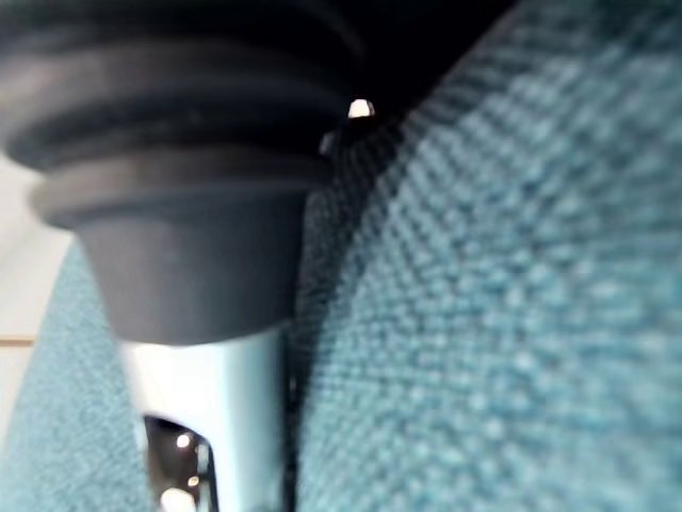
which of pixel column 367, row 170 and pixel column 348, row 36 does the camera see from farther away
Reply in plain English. I'd go with pixel column 367, row 170.
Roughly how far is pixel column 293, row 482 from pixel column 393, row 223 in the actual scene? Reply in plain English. Close to 7.1 centimetres.
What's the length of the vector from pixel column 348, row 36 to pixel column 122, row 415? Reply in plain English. Looks like 14.0 centimetres.
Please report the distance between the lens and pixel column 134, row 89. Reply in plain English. It's 4.4 centimetres away.
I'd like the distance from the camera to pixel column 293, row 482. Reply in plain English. Approximately 8.1 centimetres.
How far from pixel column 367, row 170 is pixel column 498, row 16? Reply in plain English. roughly 4.0 centimetres
